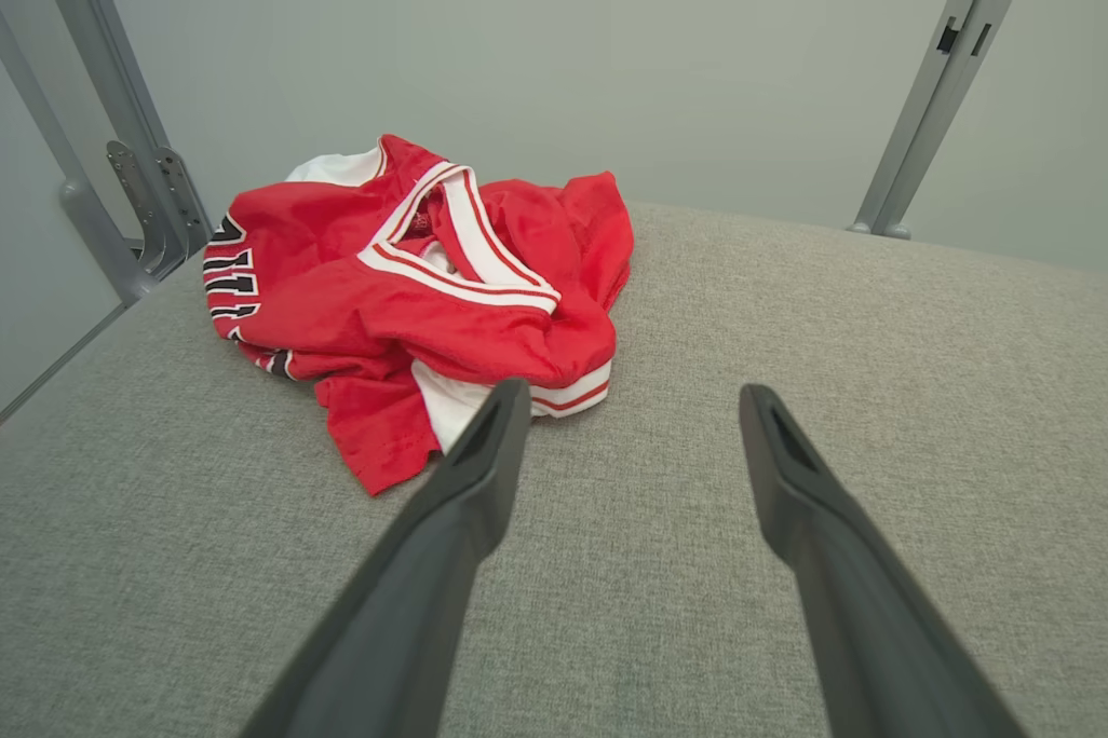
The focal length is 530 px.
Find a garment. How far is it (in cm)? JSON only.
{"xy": [415, 284], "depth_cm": 22.6}
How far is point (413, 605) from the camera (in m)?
0.07
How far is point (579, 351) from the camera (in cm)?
22.5
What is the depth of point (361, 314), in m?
0.21
